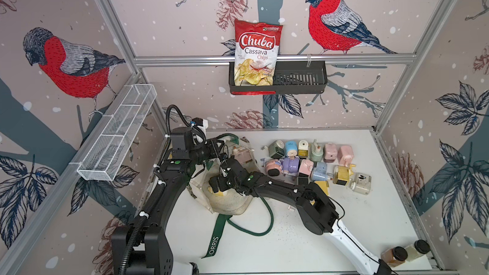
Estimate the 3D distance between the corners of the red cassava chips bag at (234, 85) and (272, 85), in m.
0.16
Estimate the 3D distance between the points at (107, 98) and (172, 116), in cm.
36.9
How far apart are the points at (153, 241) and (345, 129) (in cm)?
112.3
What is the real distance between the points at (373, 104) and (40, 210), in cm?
135.4
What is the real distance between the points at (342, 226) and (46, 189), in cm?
81.8
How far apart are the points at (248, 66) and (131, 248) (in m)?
0.72
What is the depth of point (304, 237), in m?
0.86
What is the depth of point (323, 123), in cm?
126.6
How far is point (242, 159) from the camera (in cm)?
102.4
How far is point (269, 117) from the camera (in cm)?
122.7
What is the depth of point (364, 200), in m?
0.96
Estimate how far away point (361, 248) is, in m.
0.65
